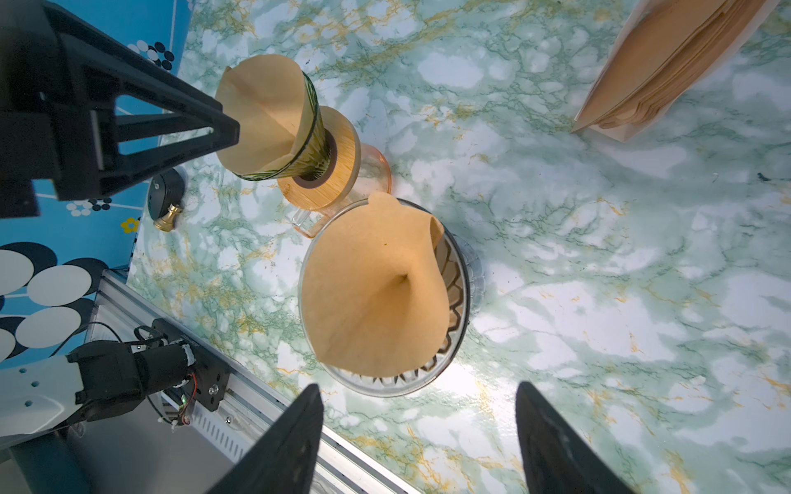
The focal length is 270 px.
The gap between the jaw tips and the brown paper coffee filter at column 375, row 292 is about 12 centimeters.
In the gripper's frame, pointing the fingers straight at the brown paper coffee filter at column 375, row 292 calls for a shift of 3 centimeters left and 4 centimeters down.
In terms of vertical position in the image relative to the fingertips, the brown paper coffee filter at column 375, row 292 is further up.
